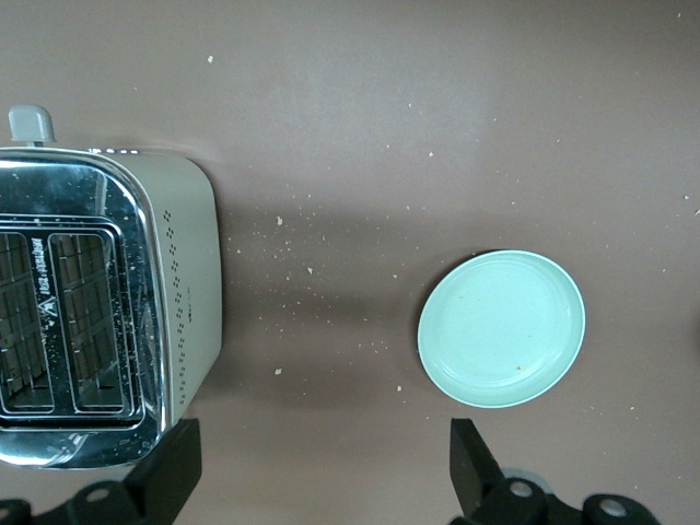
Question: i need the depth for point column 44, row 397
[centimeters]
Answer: around 32.5cm

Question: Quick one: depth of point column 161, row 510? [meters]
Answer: around 0.120m

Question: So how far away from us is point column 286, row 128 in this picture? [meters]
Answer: around 0.448m

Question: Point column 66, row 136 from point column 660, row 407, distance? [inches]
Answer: around 31.1in

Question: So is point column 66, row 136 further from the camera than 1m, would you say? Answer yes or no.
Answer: no

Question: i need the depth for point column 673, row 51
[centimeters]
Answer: around 44.7cm

